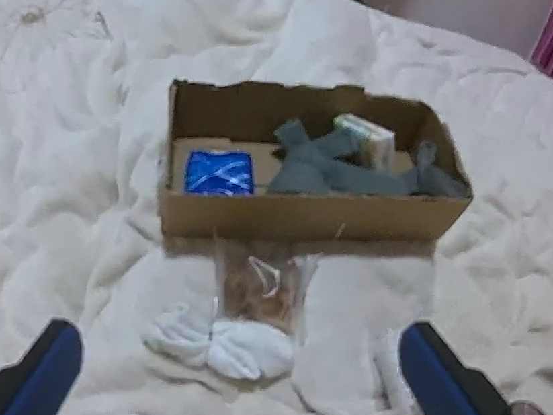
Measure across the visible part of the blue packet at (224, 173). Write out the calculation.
Real size ≈ 5.8 cm
Edge pixels: (185, 172), (253, 175)
Size in the image = √((253 - 185)² + (175 - 172)²) = 68 px
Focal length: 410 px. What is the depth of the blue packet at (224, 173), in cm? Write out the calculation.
Depth = focal length · real size / size in the image = 410 · 5.8 / 68 = 35.0 cm
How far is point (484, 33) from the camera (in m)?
2.157
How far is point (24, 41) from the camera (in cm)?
56.5
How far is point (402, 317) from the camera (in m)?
0.318
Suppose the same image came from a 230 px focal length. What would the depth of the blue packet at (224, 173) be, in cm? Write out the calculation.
Depth = focal length · real size / size in the image = 230 · 5.8 / 68 = 19.6 cm
